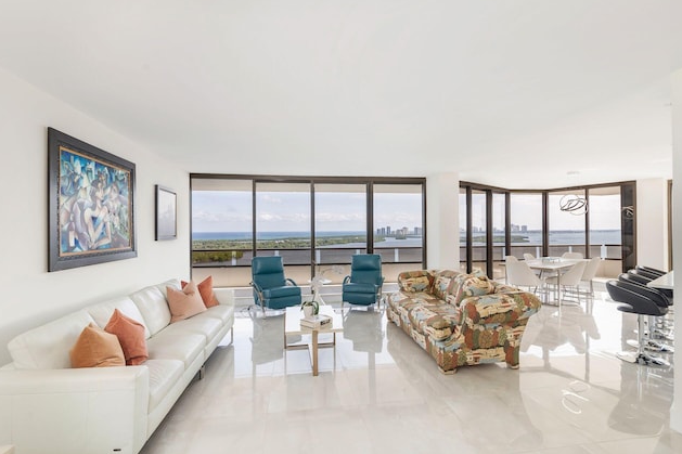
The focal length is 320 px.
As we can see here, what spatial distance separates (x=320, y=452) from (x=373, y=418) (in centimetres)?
55

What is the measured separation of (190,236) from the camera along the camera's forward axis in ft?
20.9

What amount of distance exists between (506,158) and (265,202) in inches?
180

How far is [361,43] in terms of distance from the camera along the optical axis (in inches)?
77.0

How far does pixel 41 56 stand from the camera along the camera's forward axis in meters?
2.09

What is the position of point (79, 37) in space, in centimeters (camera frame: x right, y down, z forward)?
(-154, -112, 187)

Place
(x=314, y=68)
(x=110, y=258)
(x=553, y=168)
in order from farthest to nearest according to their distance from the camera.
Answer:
(x=553, y=168) → (x=110, y=258) → (x=314, y=68)

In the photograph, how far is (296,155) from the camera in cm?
487

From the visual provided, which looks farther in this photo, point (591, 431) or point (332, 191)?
point (332, 191)

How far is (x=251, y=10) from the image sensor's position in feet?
5.44

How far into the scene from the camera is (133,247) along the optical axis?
398 cm

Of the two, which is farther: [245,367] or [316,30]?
[245,367]

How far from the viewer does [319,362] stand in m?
3.69

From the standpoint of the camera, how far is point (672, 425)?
2419 millimetres

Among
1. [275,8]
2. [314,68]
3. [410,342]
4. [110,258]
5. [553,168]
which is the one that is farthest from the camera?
[553,168]

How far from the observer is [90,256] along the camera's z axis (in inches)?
122

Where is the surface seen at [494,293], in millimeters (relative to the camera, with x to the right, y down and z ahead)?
(1740, 748, 3586)

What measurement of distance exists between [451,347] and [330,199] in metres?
4.28

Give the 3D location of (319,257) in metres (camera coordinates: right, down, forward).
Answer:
(-0.47, 0.65, 6.79)

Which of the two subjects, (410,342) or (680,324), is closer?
(680,324)

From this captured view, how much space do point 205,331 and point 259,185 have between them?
382 cm

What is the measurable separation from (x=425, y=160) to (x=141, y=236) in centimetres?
445

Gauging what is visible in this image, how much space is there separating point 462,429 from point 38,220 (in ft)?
12.2
